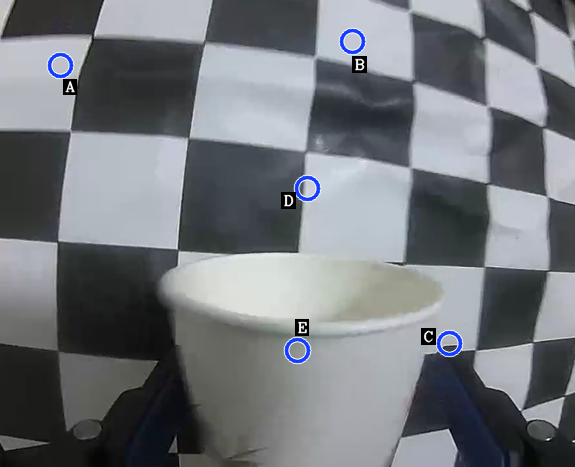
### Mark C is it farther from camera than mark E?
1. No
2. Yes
2

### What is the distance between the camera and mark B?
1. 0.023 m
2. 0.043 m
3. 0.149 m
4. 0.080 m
3

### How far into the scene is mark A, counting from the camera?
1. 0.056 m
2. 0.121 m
2

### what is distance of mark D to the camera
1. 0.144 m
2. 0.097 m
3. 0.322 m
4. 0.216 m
1

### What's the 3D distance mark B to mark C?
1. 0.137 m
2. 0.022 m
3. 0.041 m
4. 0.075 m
1

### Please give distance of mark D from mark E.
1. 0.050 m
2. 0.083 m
2

